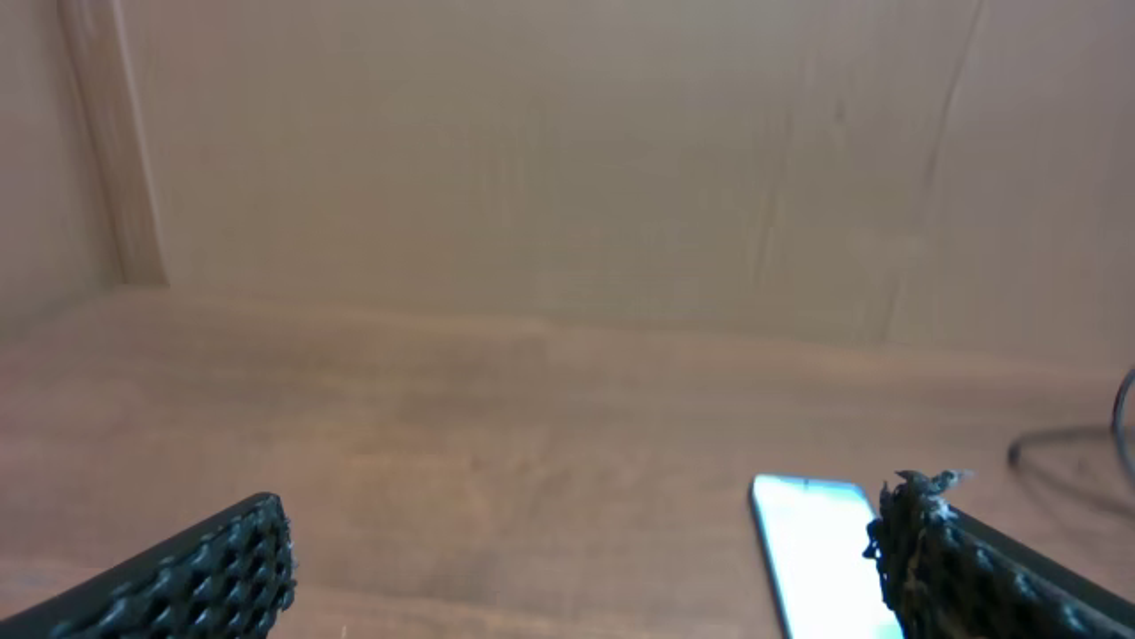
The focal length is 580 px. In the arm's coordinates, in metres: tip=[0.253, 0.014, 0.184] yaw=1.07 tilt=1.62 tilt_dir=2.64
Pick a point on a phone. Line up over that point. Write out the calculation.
Phone: pixel (813, 512)
Where the gripper would land: below the picture
Gap right in the picture ≈ 0.172 m
Gap up in the picture ≈ 0.216 m
Picture right, in the arm's axes = (cos(yaw), sin(yaw)) = (cos(1.07), sin(1.07)) = (0.480, 0.877)
Picture up, in the arm's axes = (-sin(yaw), cos(yaw)) = (-0.877, 0.480)
Move = gap right * picture right + gap up * picture up = 0.172 * (0.480, 0.877) + 0.216 * (-0.877, 0.480) = (-0.107, 0.255) m
Goal = tip + move = (0.253, 0.014) + (-0.107, 0.255) = (0.146, 0.269) m
Distance to move = sqrt((-0.107)^2 + 0.255^2) = 0.277 m
Already lined up (within 0.02 m)? 0.277 >= 0.02, so no
